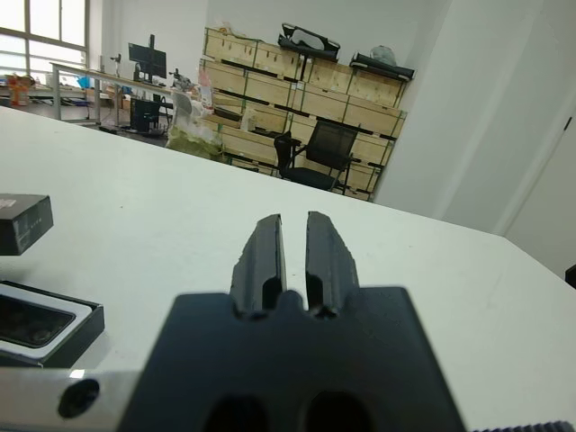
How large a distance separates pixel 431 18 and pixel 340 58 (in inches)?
29.80

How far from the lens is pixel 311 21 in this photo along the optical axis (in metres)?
2.420

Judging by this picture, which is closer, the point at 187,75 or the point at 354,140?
the point at 354,140

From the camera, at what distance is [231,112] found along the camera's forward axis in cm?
254.7

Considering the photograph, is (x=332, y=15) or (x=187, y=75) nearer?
(x=332, y=15)

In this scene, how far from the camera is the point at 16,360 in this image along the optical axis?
0.409 ft

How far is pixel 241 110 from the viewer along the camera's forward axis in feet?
8.376

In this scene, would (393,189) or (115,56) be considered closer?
(393,189)

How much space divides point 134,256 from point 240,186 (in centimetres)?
31.6

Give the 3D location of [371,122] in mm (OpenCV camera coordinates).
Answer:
(657, -963, 2374)

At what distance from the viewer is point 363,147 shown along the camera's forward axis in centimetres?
244.2

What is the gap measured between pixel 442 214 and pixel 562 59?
1.276m

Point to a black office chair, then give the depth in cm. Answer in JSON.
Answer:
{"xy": [319, 153], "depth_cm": 227.9}

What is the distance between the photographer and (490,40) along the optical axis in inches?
70.32

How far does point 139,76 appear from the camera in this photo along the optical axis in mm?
3004

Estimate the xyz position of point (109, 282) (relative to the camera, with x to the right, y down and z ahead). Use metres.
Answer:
(-0.153, 0.042, 0.217)

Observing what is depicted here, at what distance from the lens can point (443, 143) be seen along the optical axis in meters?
2.062

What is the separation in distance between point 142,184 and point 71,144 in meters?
0.246
